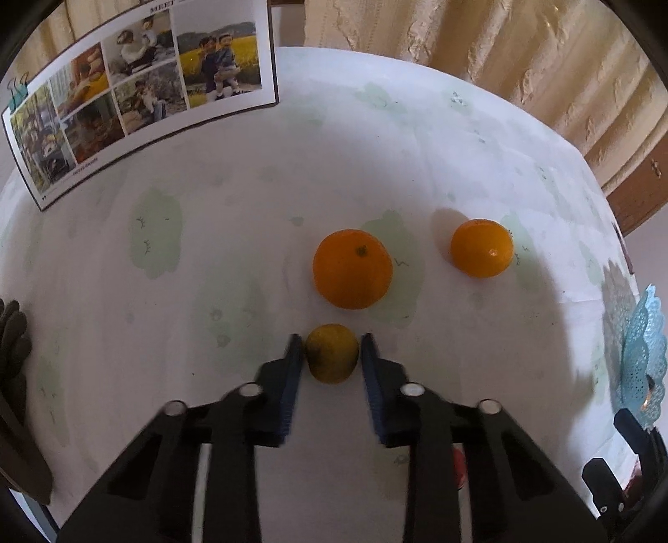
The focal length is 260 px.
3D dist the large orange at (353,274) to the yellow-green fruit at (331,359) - 0.039 m
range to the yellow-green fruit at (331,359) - 0.109 m
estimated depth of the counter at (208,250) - 0.140 m
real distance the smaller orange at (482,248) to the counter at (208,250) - 0.160 m
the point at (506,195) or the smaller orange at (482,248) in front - The smaller orange at (482,248)
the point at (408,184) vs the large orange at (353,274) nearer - The large orange at (353,274)
